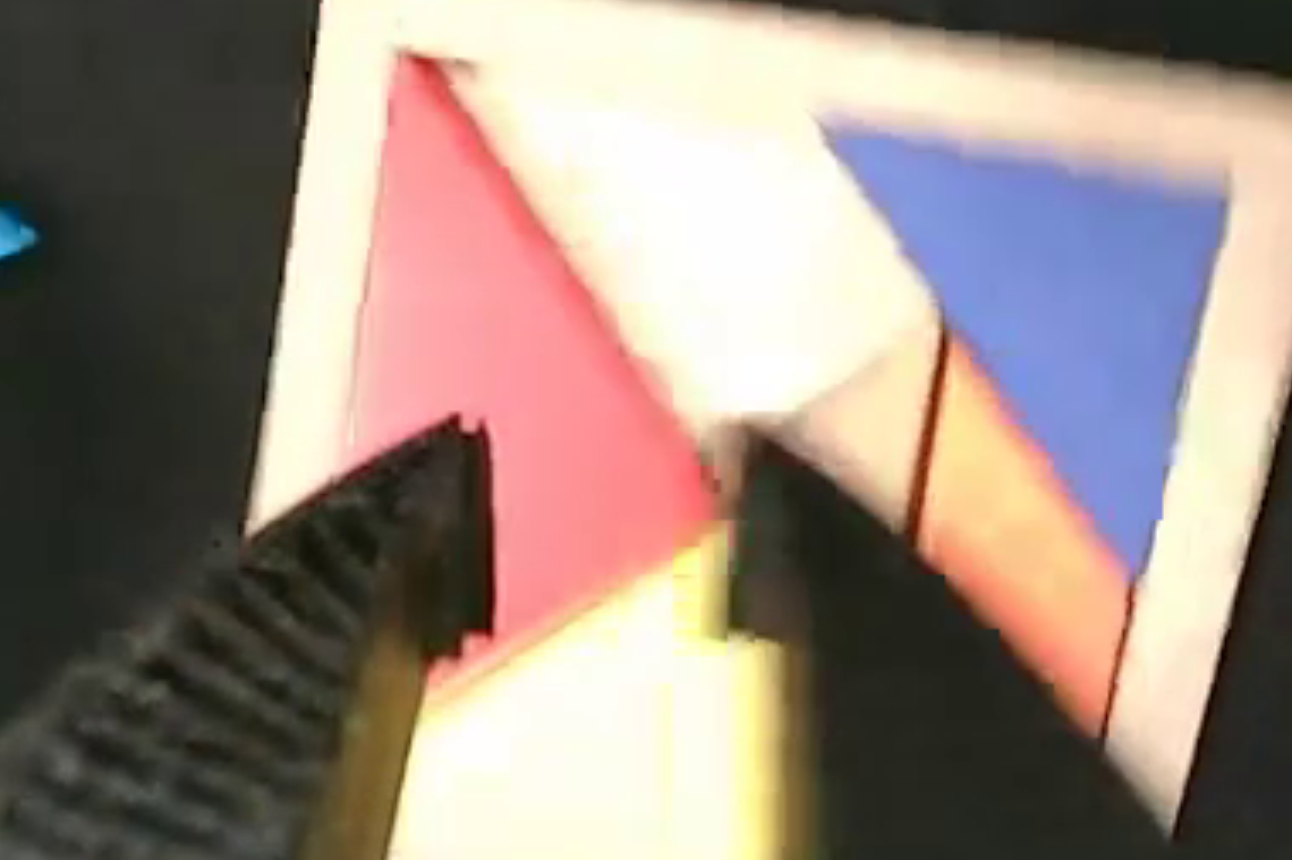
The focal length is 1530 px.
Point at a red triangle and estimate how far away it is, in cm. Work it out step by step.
Pixel: (487, 331)
Edge pixels: (381, 197), (602, 595)
Apparent size = √((602 − 381)² + (595 − 197)²) = 455 px
Physical size ≈ 5.7 cm
Depth = focal length × physical size / apparent size = 1530 × 5.7 / 455 = 19.2 cm
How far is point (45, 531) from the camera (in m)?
0.200
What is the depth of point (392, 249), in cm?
18.6
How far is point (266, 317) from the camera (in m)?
0.192
